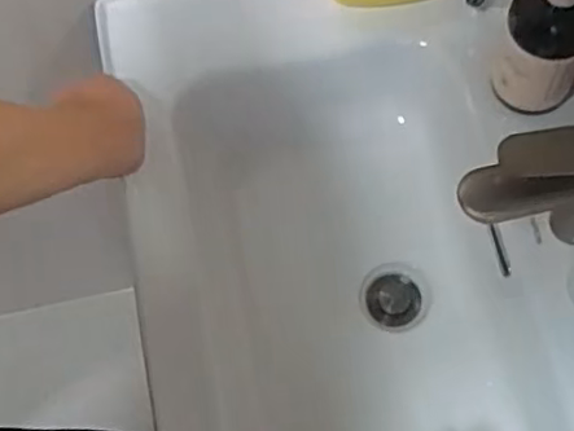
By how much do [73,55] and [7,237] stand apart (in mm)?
243

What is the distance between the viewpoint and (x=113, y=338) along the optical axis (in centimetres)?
172.6

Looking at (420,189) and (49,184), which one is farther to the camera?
(420,189)

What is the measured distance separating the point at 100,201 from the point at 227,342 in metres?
0.204

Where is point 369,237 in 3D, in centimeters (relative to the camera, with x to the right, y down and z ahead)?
(9.2, 2.4, 81.3)

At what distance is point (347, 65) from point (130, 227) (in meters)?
0.293

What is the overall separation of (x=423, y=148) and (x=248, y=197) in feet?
0.651

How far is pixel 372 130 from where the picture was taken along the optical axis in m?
0.816

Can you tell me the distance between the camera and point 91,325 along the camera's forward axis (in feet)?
5.610

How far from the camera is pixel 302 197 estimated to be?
0.825 meters

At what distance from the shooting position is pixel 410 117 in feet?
2.650

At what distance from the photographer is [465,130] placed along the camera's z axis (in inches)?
31.27

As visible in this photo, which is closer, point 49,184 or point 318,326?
point 49,184

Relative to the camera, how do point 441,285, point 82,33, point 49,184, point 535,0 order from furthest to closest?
1. point 82,33
2. point 441,285
3. point 535,0
4. point 49,184

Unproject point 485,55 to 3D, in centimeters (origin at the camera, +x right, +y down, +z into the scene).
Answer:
(20.7, -16.7, 76.9)

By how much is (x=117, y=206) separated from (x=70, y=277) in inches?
3.72

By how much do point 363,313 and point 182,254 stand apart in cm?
21.0

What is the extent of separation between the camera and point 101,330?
5.639ft

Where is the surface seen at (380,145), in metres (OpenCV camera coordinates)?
(0.103, -0.076, 0.816)

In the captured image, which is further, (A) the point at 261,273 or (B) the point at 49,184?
(A) the point at 261,273

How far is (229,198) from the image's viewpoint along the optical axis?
826 mm

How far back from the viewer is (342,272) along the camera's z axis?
2.670 ft

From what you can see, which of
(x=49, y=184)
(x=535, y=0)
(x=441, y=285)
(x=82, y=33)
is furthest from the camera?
(x=82, y=33)
